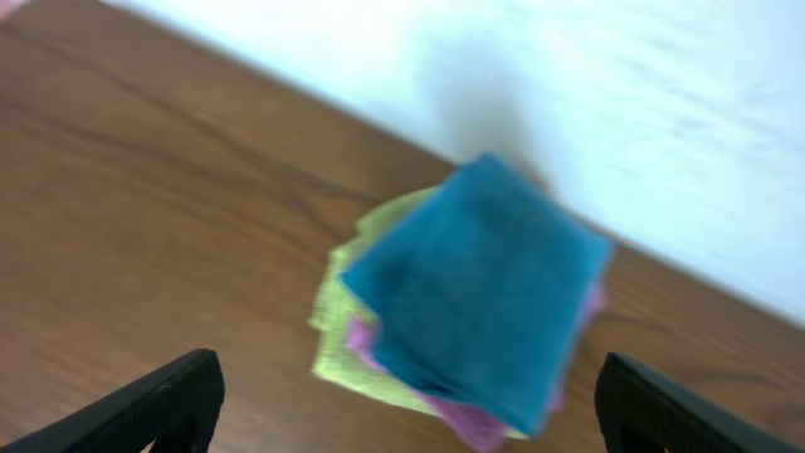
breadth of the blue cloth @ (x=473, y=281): 13.1 cm
